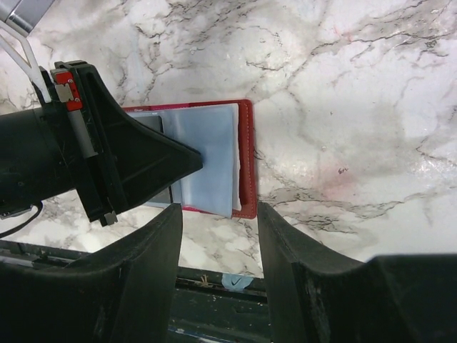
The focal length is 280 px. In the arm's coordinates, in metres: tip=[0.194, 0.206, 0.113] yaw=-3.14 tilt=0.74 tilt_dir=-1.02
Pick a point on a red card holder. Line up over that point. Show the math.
Red card holder: pixel (248, 187)
Going straight down, the gripper lands at: (273, 168)
Offset right in the image ≈ -0.019 m
Offset up in the image ≈ -0.017 m
Image right, in the arm's axes = (cos(yaw), sin(yaw)) = (cos(-3.14), sin(-3.14)) = (-1.000, -0.002)
Image up, in the arm's axes = (-sin(yaw), cos(yaw)) = (0.002, -1.000)
Move = offset right * image right + offset up * image up = -0.019 * (-1.000, -0.002) + (-0.017) * (0.002, -1.000) = (0.019, 0.017) m
New position = tip + move = (0.194, 0.206) + (0.019, 0.017) = (0.213, 0.223) m
Length of the move = sqrt(0.019^2 + 0.017^2) = 0.025 m
Lined up already (within 0.02 m)? 0.025 >= 0.02, so no
